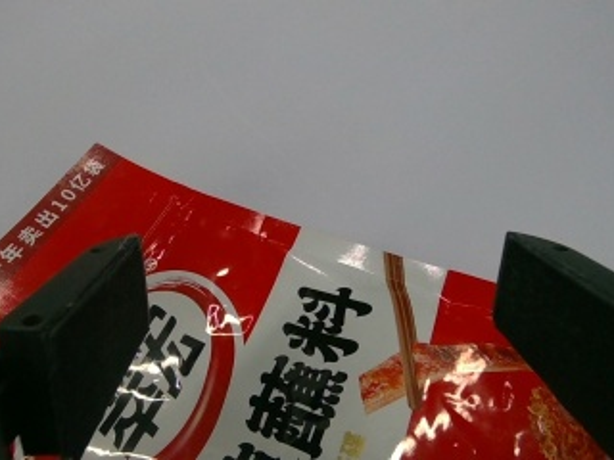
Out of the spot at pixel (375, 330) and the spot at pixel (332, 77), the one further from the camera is the spot at pixel (332, 77).
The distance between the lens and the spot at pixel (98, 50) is 25.4 centimeters.
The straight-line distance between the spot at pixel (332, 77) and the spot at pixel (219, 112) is 6.7 centimeters.
